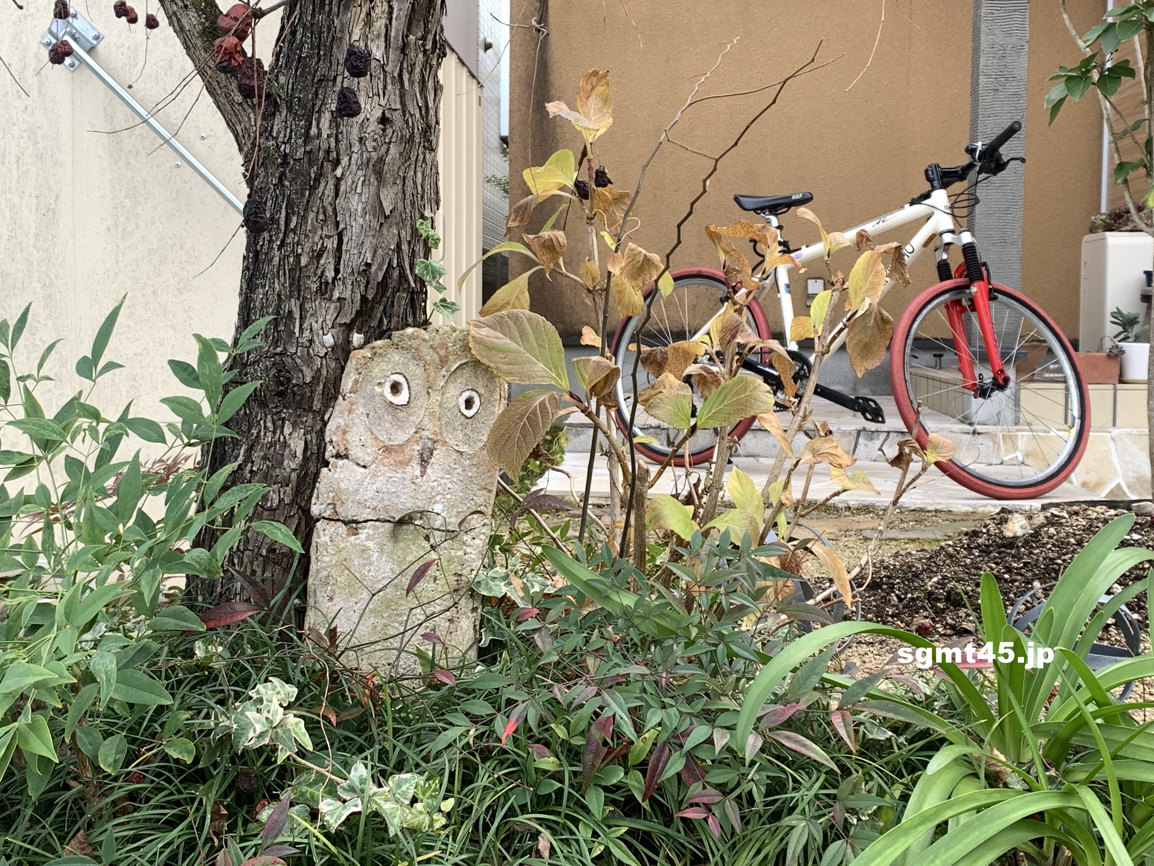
[request] Next: overall length of the stone owl statue.
[A] 0.35 m
[B] 0.53 m
[reply] [B]
[request] Judging by the image, how wide do you think the bicycle front wheel at (982, 411) is?
[A] 0.66 m
[B] 0.11 m
[C] 0.36 m
[D] 0.20 m
[reply] [A]
[request] How long is the bicycle front fork at (980, 315) please?
[A] 0.44 m
[B] 0.81 m
[reply] [A]
[request] So how far is the white bicycle frame at (874, 226) from the bicycle front wheel at (982, 411)?
[A] 0.66 m
[B] 1.05 m
[reply] [A]
